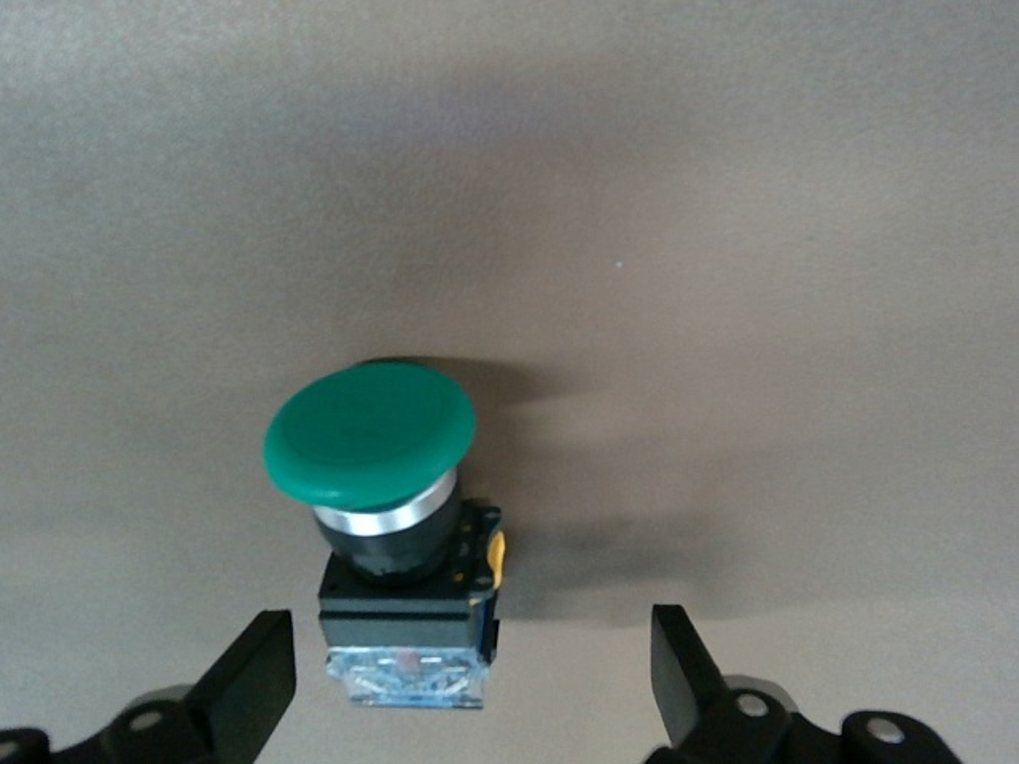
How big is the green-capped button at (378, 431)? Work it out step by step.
True size ≈ 3.8 cm
Endpoints: (273, 480), (464, 392)
Size in pixels = √((464 - 273)² + (480 - 392)²) = 210 px
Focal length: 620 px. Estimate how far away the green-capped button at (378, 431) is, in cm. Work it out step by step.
Depth = focal length × true size / size in pixels = 620 × 3.8 / 210 = 11.2 cm
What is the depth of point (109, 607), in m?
0.18
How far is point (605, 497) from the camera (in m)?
0.14
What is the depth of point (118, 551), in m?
0.16
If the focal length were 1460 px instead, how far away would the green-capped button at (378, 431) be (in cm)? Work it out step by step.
Depth = focal length × true size / size in pixels = 1460 × 3.8 / 210 = 26.4 cm
